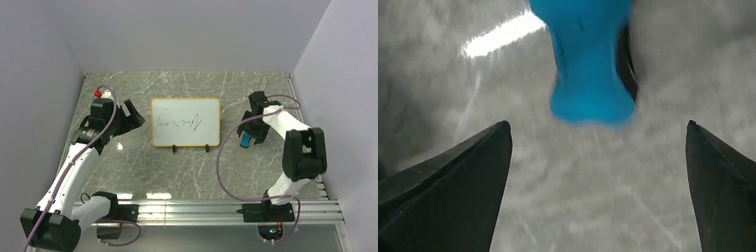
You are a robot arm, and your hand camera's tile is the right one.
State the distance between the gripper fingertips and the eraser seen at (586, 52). The fingertips are 3.1 centimeters from the eraser seen at (586, 52).
